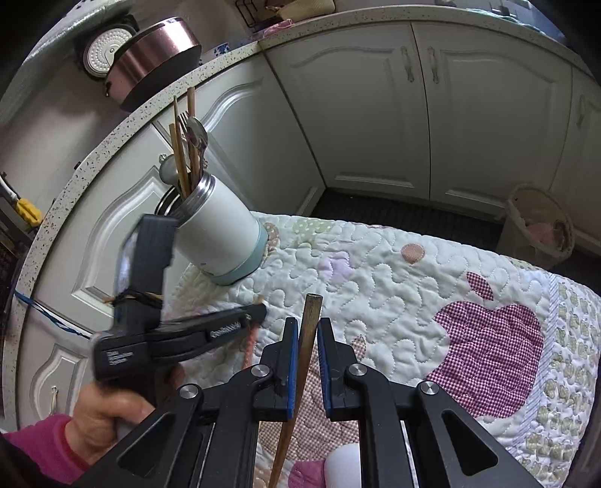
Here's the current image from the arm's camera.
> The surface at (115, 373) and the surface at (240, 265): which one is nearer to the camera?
the surface at (115, 373)
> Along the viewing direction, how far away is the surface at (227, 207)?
240 millimetres
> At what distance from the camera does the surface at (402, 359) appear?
178 millimetres
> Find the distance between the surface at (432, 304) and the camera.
188 millimetres
